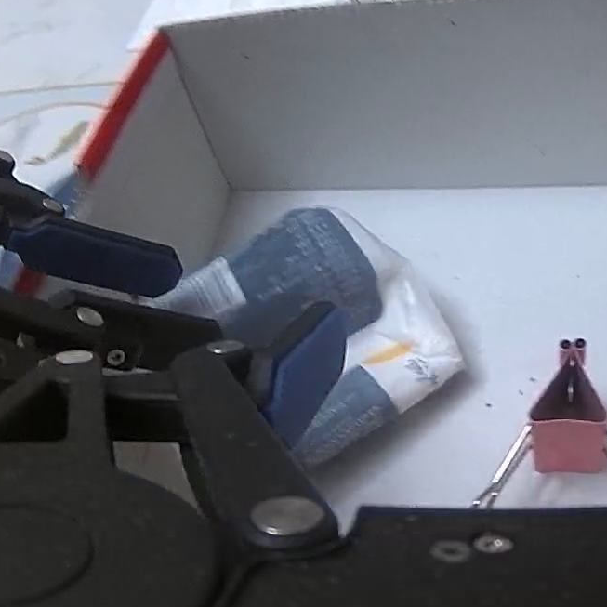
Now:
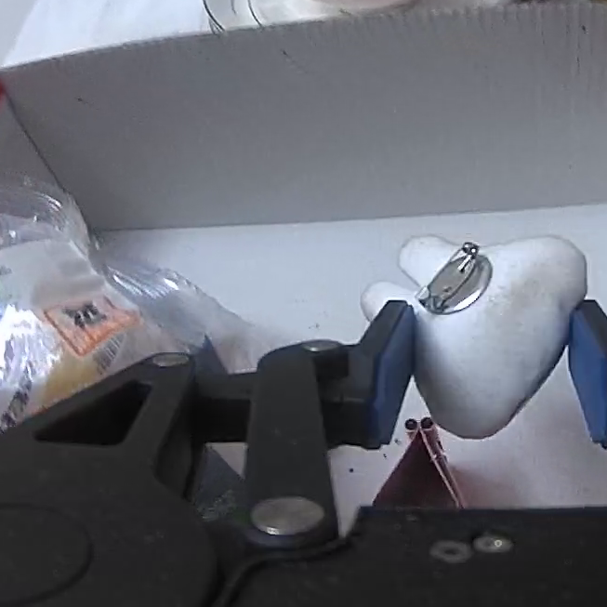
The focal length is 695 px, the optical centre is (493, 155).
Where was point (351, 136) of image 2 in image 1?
[501, 105]
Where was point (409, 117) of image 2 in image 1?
[555, 90]
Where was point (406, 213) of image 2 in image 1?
[539, 184]
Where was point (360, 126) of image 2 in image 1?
[510, 97]
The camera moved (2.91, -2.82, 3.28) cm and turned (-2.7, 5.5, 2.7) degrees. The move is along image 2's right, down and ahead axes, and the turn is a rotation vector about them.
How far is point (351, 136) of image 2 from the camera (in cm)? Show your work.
Match in image 1: (501, 105)
Lens distortion: small
Corrected for the turn = (501, 105) rotated by (2.7, -5.5, -2.7) degrees = (431, 73)
Shift in x = 431 - 351 = 80 px
Pixels from centre = 431 - 493 = -62 px
Depth = (focal length * move right - pixels from centre * move ahead) / shift = (695 * 2.91 - (-62) * 3.28) / 80 = (2022.45 - (-203.36)) / 80 = 2225.81 / 80 = 27.8 cm
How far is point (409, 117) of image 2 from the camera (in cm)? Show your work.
Match in image 1: (555, 90)
Lens distortion: small
Corrected for the turn = (555, 90) rotated by (2.7, -5.5, -2.7) degrees = (484, 56)
Shift in x = 484 - 409 = 75 px
Pixels from centre = 484 - 493 = -9 px
Depth = (focal length * move right - pixels from centre * move ahead) / shift = (695 * 2.91 - (-9) * 3.28) / 75 = (2022.45 - (-29.52)) / 75 = 2051.97 / 75 = 27.4 cm
